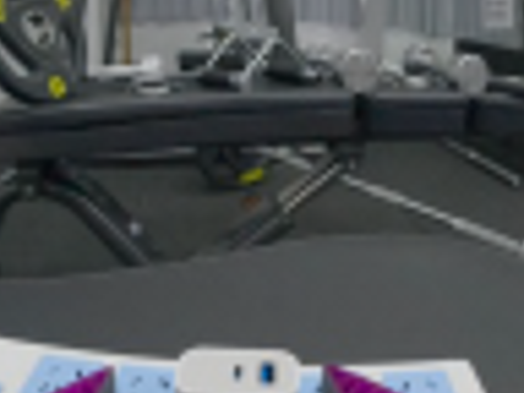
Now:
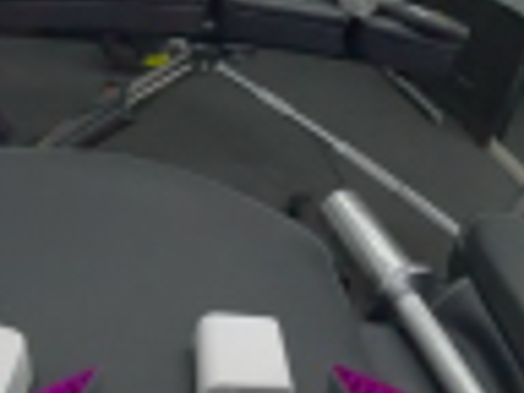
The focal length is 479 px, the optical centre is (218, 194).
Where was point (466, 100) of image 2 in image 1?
out of view
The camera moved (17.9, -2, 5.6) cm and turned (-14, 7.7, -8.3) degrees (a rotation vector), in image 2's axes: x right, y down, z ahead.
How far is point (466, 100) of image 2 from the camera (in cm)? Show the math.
In image 1: out of view, so can't triangulate
Estimated depth ≈ 221.7 cm
